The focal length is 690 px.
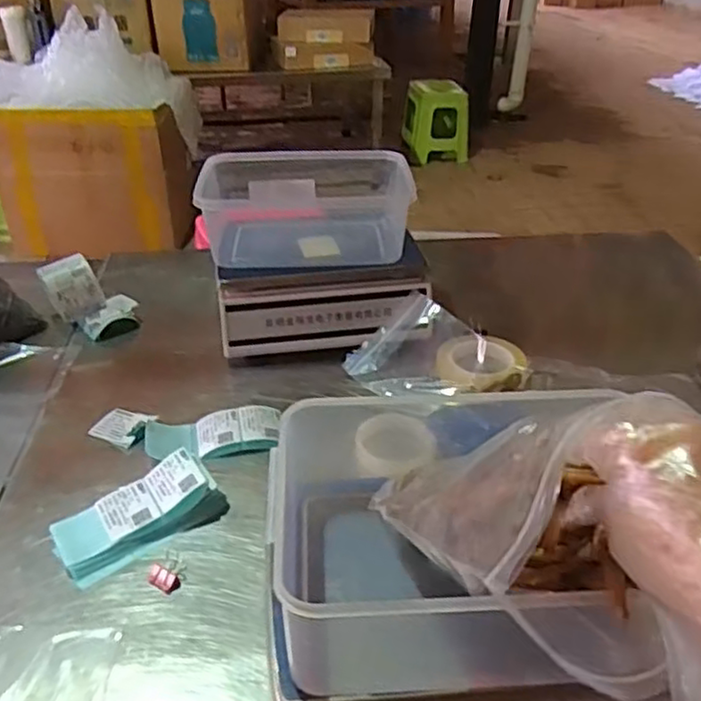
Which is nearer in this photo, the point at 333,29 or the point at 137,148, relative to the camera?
the point at 137,148

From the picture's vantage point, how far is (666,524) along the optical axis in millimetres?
264

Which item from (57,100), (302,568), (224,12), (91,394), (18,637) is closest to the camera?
(302,568)

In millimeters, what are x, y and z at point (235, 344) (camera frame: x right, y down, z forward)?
(-146, -7, 884)

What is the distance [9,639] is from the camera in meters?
0.563

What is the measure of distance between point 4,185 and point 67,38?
1.679ft

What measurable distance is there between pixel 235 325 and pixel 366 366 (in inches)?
6.88

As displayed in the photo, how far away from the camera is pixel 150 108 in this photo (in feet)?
7.143

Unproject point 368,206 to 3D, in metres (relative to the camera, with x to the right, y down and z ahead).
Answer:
(0.027, -0.210, 1.008)

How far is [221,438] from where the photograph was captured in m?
0.758

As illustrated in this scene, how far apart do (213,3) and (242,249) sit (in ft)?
6.460

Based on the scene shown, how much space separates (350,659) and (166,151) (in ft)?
6.767

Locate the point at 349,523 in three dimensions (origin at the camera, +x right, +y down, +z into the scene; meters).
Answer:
(-0.001, 0.130, 0.523)

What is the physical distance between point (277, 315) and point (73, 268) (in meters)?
0.292

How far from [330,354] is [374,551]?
452 mm

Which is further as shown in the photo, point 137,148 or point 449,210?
point 449,210

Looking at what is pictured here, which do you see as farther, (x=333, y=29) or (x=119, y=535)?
(x=333, y=29)

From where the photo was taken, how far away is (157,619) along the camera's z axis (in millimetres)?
585

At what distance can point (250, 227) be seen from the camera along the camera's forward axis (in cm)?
97.0

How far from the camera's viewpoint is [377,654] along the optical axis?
423 millimetres

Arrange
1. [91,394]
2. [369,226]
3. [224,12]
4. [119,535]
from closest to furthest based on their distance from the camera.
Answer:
[119,535]
[91,394]
[369,226]
[224,12]

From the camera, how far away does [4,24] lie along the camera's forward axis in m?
2.428

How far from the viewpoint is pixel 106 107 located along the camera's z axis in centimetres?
209.5
